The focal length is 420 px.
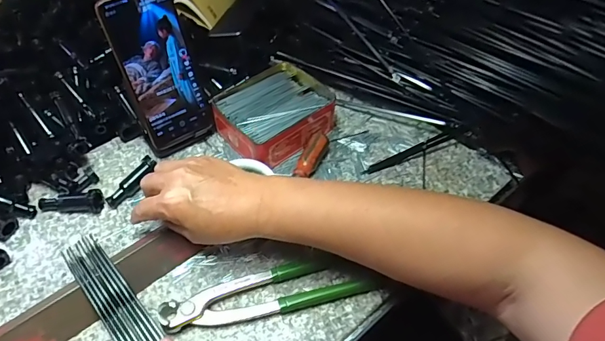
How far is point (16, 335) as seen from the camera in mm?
332

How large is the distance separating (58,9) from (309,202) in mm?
421

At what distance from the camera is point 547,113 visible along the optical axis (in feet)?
1.511

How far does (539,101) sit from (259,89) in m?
0.307

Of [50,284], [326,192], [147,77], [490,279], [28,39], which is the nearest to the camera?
[490,279]

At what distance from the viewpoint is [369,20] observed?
1.798 ft

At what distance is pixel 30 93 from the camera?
0.465m

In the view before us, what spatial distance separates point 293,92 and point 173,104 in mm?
155

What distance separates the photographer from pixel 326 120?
499 mm

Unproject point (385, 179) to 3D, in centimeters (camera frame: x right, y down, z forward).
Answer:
(9.0, 0.9, 47.6)

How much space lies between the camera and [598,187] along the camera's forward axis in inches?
19.04

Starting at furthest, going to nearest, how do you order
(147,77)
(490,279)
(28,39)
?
(28,39) > (147,77) > (490,279)

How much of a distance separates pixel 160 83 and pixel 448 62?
1.108 ft

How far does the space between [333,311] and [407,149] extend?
219 millimetres

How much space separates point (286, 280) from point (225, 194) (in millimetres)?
106

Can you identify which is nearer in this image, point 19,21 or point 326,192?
point 326,192

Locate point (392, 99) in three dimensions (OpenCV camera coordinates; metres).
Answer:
(0.111, -0.089, 0.535)

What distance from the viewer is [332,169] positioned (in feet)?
1.587

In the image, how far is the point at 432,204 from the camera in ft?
1.088

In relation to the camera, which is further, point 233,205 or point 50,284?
point 50,284

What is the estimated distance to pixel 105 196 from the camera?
17.74 inches

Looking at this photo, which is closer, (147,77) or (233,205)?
(233,205)

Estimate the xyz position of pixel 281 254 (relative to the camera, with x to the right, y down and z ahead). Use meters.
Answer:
(-0.021, 0.082, 0.411)
